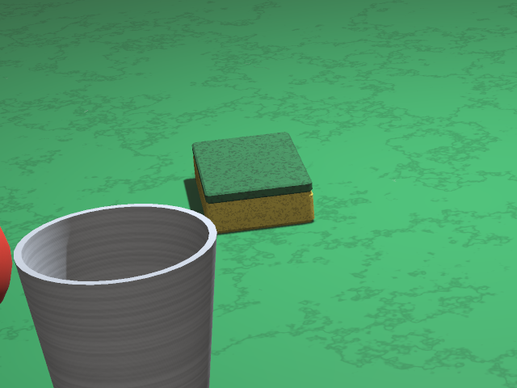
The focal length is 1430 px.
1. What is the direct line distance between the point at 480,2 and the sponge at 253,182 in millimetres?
499 millimeters
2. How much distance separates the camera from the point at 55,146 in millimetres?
949 millimeters
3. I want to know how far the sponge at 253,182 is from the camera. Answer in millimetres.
787 millimeters
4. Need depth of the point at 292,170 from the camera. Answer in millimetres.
799 millimeters
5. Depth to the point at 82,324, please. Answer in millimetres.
530 millimeters
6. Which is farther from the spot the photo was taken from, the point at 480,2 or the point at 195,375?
The point at 480,2
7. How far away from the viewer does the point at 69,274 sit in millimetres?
587 millimeters
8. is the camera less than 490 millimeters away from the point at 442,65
No
